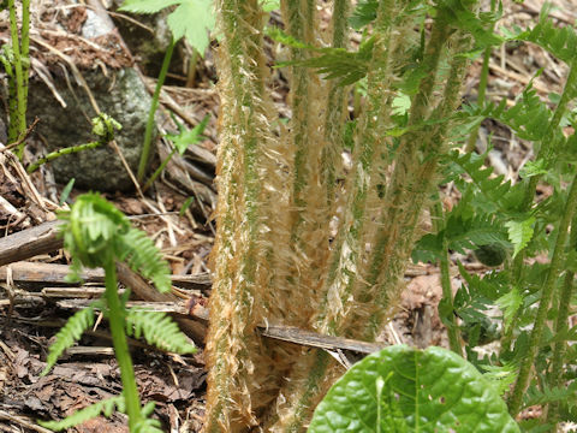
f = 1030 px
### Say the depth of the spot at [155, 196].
37.5 inches

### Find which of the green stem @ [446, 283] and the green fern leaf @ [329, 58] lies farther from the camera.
the green stem

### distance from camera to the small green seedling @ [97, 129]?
29.3 inches

